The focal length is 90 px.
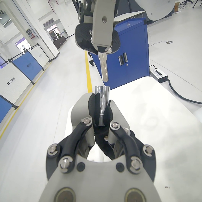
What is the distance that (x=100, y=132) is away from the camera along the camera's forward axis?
10.8cm

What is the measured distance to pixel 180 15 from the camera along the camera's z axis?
2900mm

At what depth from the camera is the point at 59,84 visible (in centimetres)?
269.2

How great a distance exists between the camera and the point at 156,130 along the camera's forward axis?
0.348m

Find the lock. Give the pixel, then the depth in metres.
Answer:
[102,100], 0.112 metres

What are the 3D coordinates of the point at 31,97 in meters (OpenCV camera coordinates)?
(-2.271, -0.123, 2.902)

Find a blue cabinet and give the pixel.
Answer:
(130, 50)

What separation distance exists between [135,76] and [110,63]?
15.66 inches

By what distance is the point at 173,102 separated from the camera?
0.396 metres

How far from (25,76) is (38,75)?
847mm

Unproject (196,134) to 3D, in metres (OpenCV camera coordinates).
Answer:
(0.328, 0.114, 0.288)

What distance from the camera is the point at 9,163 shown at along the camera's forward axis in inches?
52.40

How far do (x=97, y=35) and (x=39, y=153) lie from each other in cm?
165.7

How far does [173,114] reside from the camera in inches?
14.30

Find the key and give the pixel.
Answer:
(103,66)

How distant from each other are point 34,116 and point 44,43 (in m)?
4.972

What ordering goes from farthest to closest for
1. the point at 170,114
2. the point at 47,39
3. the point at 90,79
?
the point at 47,39, the point at 90,79, the point at 170,114

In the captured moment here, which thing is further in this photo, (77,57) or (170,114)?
(77,57)

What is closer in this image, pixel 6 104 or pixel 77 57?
pixel 6 104

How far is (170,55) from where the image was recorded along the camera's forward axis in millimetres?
1644
